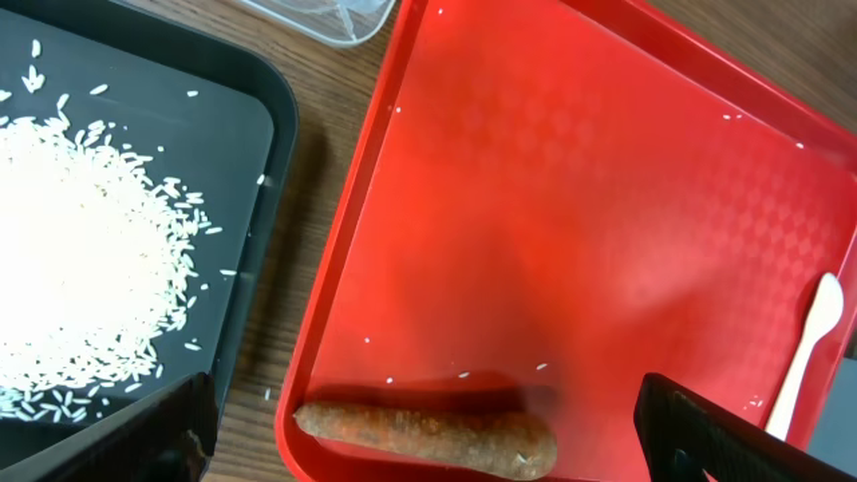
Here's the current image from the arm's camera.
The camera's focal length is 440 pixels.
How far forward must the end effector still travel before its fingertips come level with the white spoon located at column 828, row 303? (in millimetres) ~207 millimetres
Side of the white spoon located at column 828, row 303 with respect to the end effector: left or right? Right
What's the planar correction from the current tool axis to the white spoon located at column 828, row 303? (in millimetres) 308 millimetres right, 116 millimetres down
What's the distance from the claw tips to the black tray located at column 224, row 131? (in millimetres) ~157 millimetres
